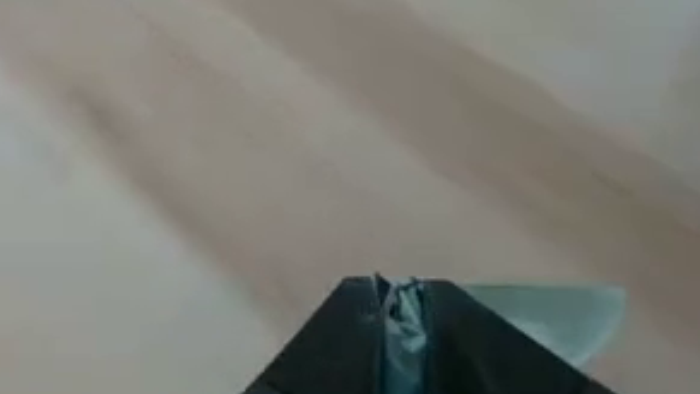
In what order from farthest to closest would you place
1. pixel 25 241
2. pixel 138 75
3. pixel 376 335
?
pixel 138 75, pixel 25 241, pixel 376 335

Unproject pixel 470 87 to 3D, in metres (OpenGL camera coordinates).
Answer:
(0.024, 0.022, -0.159)

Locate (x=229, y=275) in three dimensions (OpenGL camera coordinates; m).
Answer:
(-0.021, -0.013, -0.135)

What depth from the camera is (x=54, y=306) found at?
13.0 centimetres

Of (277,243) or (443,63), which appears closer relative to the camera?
(277,243)

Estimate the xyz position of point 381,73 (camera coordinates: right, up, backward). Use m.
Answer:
(0.006, 0.026, -0.160)

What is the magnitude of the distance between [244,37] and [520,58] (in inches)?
2.30

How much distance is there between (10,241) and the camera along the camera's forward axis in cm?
13.6

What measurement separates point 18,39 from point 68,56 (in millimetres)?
12

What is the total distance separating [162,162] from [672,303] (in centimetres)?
9.5

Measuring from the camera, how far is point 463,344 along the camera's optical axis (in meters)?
0.08

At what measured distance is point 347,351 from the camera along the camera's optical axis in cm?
8.2

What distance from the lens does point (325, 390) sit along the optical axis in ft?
0.24

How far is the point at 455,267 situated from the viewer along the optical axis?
13.8 centimetres

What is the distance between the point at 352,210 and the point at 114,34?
2.57 inches

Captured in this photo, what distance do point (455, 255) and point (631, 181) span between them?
38 mm

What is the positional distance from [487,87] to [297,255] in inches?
2.13

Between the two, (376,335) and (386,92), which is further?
(386,92)

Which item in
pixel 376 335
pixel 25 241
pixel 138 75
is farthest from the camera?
pixel 138 75

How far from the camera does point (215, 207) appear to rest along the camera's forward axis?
0.14 meters

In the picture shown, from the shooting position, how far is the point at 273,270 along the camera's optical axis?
13.6cm

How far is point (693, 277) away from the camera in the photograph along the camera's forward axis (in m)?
0.14

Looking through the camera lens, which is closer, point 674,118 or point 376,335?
point 376,335
